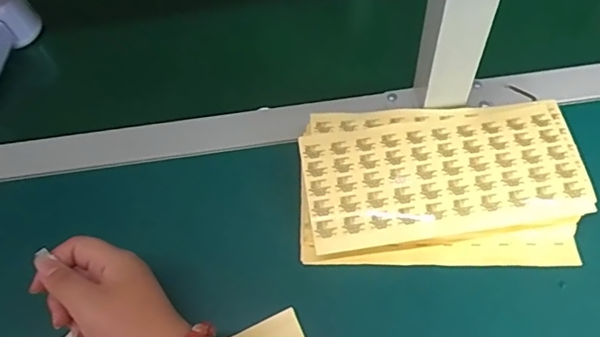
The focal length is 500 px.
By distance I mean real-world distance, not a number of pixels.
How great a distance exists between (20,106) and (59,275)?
1.163 feet

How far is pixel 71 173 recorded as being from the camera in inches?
18.56

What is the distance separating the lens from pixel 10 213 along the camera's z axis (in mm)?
463

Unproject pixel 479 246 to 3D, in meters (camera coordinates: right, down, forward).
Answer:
(0.146, 0.063, 0.405)

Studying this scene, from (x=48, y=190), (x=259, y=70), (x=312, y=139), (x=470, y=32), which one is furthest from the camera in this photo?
(x=259, y=70)

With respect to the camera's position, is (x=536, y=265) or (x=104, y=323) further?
(x=536, y=265)

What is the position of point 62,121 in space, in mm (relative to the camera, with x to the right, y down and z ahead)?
(-322, -64, 677)

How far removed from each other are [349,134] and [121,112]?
0.447 metres

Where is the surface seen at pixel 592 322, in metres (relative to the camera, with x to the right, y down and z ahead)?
(0.218, 0.115, 0.375)

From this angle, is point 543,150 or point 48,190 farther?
point 48,190

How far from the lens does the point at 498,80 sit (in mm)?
486

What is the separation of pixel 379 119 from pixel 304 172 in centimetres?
8.5

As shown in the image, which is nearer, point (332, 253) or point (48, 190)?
point (332, 253)

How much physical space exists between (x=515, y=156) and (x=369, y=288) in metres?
0.160

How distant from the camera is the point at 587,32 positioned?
1271mm

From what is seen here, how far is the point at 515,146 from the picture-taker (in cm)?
41.0

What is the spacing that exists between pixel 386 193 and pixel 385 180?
1.1cm

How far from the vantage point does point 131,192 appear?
0.482 metres

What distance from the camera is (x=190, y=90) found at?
0.833 m

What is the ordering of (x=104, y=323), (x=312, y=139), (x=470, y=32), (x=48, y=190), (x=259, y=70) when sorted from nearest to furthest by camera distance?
(x=104, y=323) < (x=470, y=32) < (x=312, y=139) < (x=48, y=190) < (x=259, y=70)

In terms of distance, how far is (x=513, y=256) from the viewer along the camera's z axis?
0.402 metres

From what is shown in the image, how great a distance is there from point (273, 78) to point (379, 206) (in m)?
0.561

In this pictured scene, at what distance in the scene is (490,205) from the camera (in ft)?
1.286
